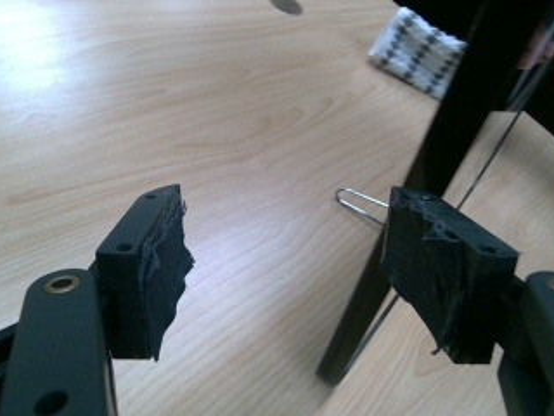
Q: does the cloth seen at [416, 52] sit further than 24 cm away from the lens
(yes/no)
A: Yes.
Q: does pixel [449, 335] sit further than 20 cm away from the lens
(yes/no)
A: No.
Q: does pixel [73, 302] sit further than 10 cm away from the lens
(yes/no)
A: No.
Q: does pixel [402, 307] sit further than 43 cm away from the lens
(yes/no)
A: No.
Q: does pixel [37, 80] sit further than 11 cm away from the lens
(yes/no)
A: Yes.
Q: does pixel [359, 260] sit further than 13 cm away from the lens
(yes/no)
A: Yes.
